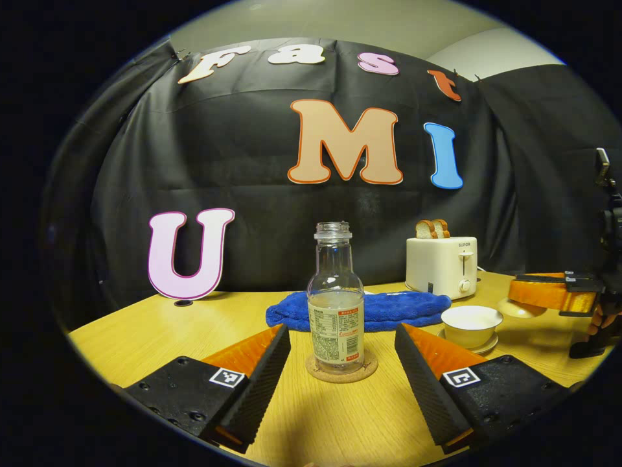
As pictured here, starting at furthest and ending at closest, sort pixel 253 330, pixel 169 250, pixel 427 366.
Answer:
1. pixel 169 250
2. pixel 253 330
3. pixel 427 366

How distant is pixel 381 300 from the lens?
0.378 metres

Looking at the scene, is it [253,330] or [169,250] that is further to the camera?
[169,250]

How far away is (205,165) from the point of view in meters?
0.569

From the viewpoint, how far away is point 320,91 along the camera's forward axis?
54.1 cm

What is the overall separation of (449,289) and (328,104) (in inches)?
27.09

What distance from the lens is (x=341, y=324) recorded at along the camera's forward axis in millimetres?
182

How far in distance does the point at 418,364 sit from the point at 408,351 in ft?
0.073

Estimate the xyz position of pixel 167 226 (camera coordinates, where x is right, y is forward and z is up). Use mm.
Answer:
(-458, 541, 27)

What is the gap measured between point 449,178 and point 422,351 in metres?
0.720

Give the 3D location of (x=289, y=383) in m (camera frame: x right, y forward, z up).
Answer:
(-0.035, 0.186, -0.201)

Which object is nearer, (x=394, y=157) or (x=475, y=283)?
(x=475, y=283)

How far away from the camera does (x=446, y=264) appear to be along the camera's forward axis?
0.368 meters

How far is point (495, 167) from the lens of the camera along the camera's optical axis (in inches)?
22.95

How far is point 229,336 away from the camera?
311 millimetres

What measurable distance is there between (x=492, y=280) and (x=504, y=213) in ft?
1.291

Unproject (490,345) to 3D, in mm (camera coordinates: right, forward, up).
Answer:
(225, 153, -169)

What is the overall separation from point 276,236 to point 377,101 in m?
0.610

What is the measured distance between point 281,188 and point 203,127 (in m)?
0.405

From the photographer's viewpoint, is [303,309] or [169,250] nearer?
[303,309]

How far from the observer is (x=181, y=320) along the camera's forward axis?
0.357m

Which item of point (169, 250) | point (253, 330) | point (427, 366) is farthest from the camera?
point (169, 250)

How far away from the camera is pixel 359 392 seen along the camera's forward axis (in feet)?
0.519
